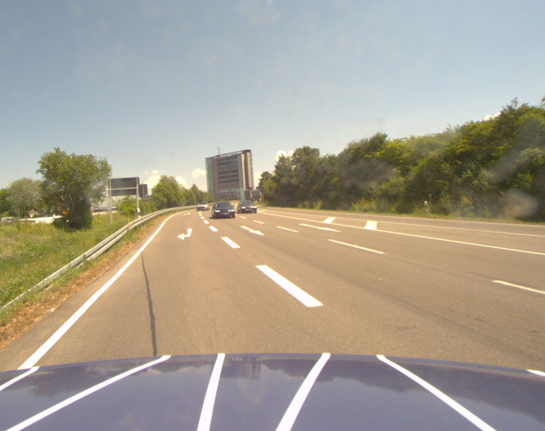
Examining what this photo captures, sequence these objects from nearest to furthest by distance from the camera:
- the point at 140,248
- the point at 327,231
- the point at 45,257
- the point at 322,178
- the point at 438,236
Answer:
the point at 45,257, the point at 140,248, the point at 438,236, the point at 327,231, the point at 322,178

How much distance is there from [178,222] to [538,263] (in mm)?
20260

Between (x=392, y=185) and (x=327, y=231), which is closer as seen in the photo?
(x=327, y=231)

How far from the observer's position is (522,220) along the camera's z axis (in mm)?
18986

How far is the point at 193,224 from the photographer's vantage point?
21236 millimetres

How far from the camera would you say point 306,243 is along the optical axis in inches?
464

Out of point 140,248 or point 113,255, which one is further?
point 140,248

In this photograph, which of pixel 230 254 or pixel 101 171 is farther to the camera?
pixel 101 171

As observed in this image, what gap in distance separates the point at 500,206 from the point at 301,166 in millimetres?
31662

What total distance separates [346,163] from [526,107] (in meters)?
16.5

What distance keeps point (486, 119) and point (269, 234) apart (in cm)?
2272

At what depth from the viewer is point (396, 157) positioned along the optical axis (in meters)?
33.4

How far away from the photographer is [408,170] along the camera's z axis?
30.3m

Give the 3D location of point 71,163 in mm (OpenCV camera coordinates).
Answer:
(-17988, -4617, 24802)

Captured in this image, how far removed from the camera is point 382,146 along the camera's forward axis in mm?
34696

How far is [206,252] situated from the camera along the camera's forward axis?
32.4ft

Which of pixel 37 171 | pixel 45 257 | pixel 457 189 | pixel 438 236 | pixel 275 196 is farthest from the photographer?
pixel 275 196

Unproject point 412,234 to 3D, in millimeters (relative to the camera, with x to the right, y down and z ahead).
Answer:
(5686, 736, 14272)

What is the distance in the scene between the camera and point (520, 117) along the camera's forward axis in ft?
74.4

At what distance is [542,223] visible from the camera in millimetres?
17791

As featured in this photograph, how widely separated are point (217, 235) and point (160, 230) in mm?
4897

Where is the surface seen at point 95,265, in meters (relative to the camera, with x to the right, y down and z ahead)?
(-4.63, 1.32, 7.47)

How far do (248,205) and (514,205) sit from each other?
2339cm
